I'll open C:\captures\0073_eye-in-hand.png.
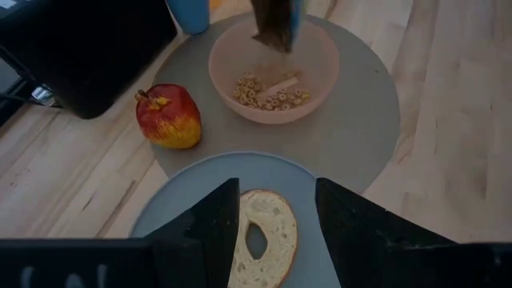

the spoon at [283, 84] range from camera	16.0 inches
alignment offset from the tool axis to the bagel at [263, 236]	Left by 0.2 inches, down by 5.7 inches
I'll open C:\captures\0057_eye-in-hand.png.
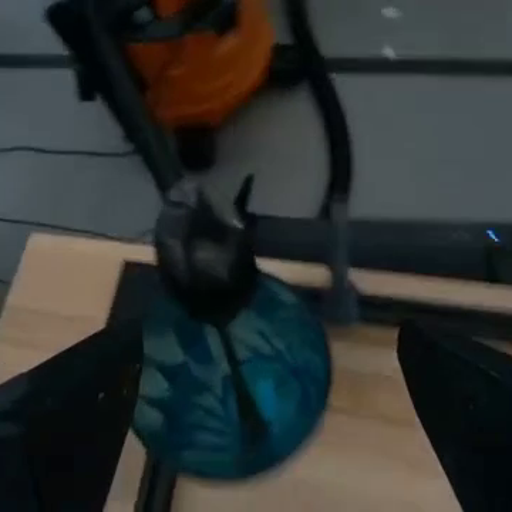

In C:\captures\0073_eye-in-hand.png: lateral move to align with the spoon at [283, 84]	Right by 1.1 inches
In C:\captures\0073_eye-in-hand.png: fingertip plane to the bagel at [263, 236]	5.9 inches
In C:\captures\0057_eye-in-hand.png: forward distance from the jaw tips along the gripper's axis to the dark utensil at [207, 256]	3.0 inches
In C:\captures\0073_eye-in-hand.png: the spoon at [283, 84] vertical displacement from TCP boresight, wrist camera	Up by 0.3 inches
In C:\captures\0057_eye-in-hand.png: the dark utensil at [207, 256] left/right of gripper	Left
